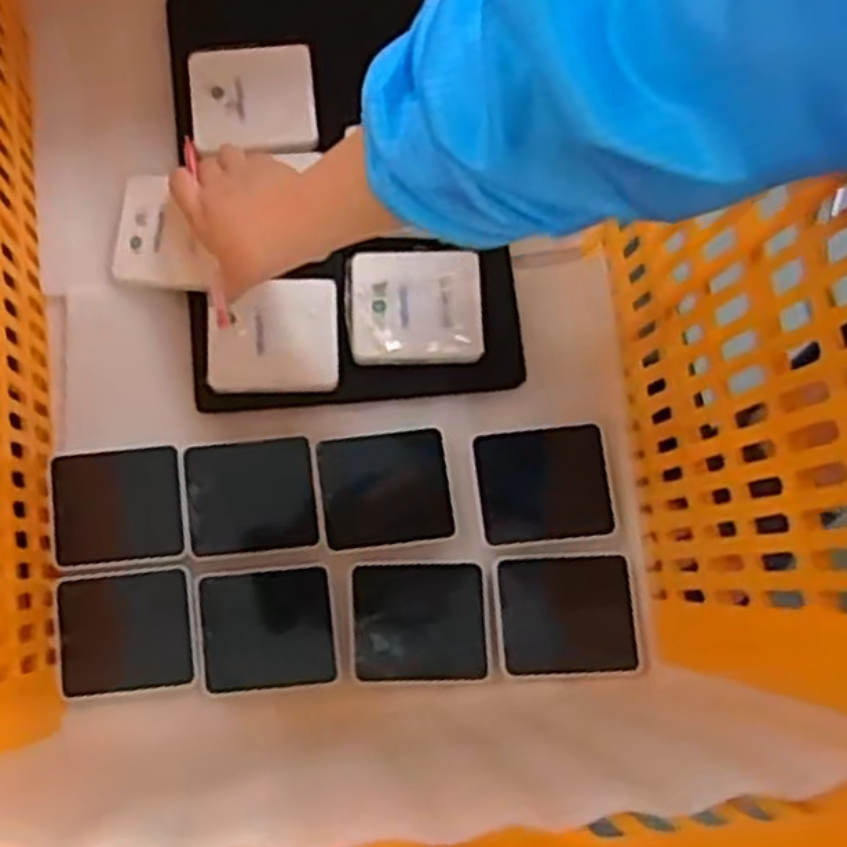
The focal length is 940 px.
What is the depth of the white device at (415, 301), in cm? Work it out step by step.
Edges: (347, 308), (482, 308)
Physical size ≈ 10.0 cm
Size in pixels = 482 - 347 = 135 px
Distance = focal length × physical size / size in pixels = 940 × 10.0 / 135 = 69.6 cm
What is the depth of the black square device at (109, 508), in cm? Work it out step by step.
Edges: (52, 508), (181, 508)
Physical size ≈ 9.4 cm
Size in pixels = 181 - 52 = 129 px
Distance = focal length × physical size / size in pixels = 940 × 9.4 / 129 = 68.5 cm
